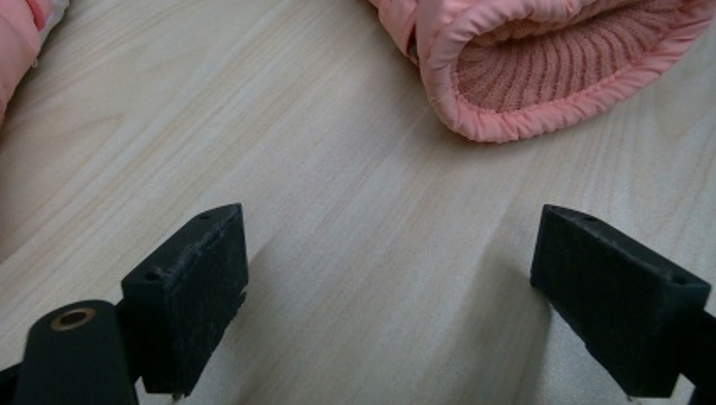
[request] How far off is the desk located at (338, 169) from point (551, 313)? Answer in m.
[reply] 0.075 m.
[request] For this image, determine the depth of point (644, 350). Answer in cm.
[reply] 6.2 cm.
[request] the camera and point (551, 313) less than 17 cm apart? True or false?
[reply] True.
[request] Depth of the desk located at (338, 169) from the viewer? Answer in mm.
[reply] 120 mm.
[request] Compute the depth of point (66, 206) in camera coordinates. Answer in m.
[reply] 0.114 m.
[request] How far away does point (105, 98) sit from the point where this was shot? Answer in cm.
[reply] 13.5 cm.
